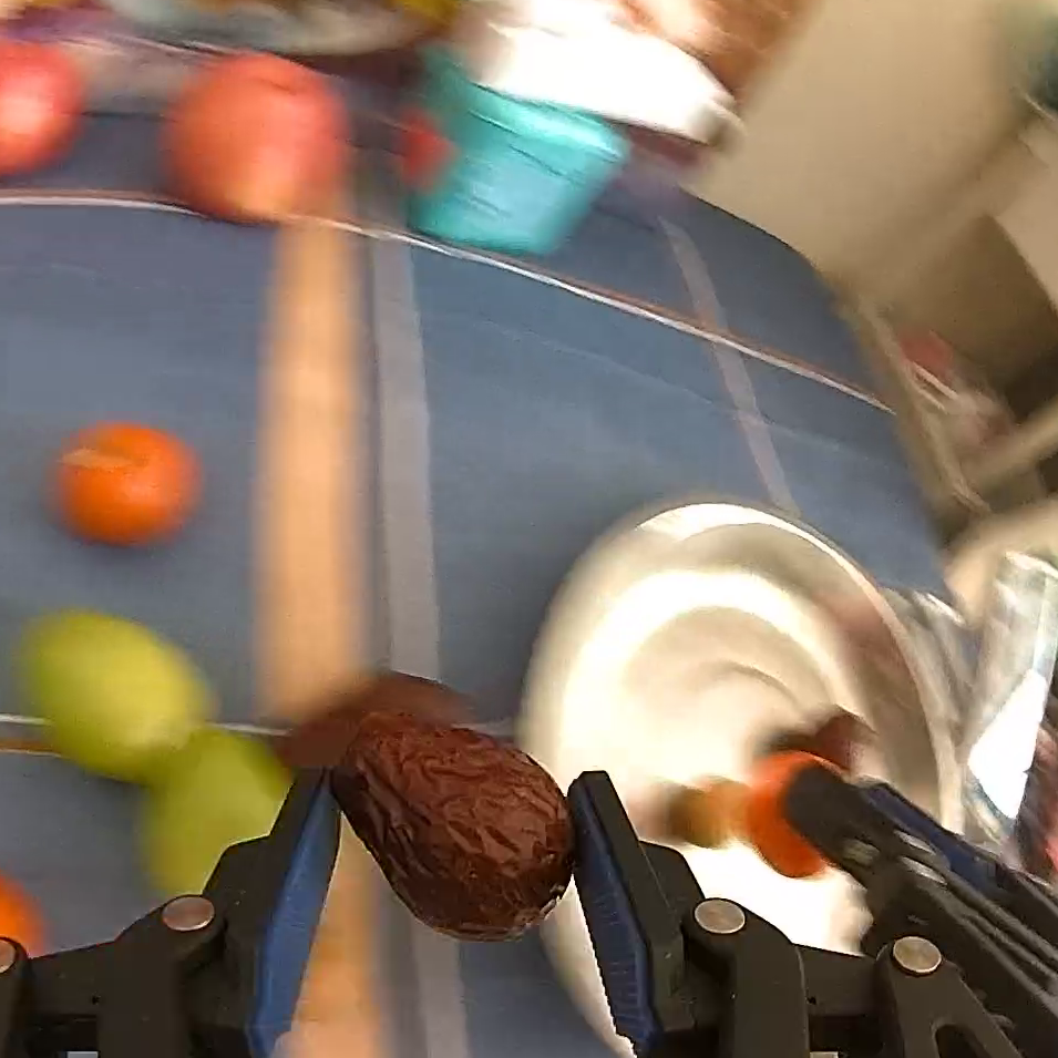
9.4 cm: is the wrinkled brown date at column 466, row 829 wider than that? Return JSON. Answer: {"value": false}
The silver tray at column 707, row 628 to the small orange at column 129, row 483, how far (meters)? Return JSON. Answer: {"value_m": 0.224}
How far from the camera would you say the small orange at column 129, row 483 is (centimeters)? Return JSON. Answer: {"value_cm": 17.9}
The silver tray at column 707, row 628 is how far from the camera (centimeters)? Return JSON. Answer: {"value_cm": 27.0}
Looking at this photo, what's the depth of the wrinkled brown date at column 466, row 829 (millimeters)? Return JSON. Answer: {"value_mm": 99}
